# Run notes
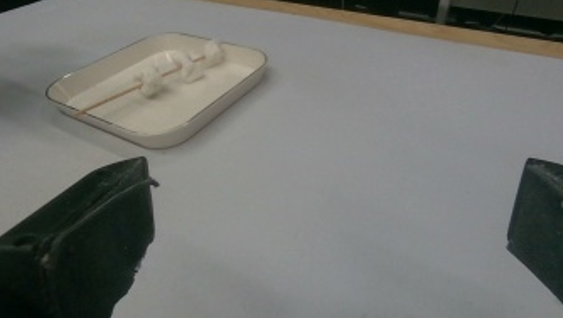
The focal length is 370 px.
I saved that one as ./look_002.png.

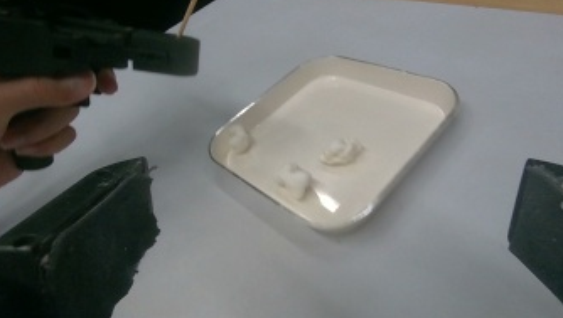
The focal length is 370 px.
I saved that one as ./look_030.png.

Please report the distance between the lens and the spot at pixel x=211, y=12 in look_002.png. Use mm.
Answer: 493 mm
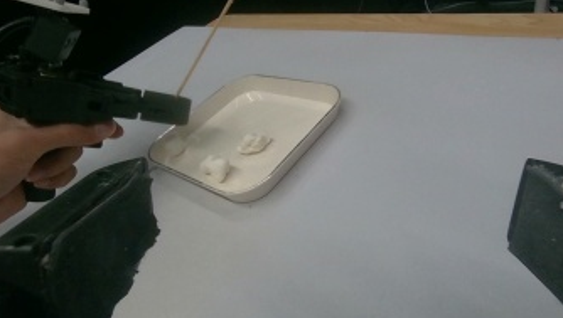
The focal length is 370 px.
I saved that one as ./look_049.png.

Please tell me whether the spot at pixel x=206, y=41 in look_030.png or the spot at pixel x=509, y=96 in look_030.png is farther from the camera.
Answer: the spot at pixel x=206, y=41 in look_030.png
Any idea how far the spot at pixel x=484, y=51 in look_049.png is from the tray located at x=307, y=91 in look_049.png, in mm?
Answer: 174 mm
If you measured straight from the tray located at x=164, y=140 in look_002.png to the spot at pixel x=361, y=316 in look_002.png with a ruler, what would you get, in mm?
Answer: 172 mm
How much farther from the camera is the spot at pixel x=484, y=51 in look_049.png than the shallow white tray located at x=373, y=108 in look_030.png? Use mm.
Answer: 50 mm
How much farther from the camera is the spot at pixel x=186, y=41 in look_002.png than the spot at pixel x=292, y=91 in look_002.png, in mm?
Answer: 65 mm
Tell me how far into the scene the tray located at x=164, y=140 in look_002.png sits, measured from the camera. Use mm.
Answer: 259 mm
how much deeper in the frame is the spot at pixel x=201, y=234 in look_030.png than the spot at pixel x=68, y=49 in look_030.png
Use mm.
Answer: 44 mm
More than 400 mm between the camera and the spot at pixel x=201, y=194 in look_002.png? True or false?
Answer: false
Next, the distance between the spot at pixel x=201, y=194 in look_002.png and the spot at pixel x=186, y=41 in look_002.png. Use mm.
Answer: 218 mm
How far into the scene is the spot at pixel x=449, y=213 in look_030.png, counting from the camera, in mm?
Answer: 209 mm
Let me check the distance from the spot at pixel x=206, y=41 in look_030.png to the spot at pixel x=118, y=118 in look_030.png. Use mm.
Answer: 160 mm
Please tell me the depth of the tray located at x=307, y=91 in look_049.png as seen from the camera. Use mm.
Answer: 364 mm
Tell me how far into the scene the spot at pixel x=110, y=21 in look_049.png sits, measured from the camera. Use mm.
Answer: 848 mm
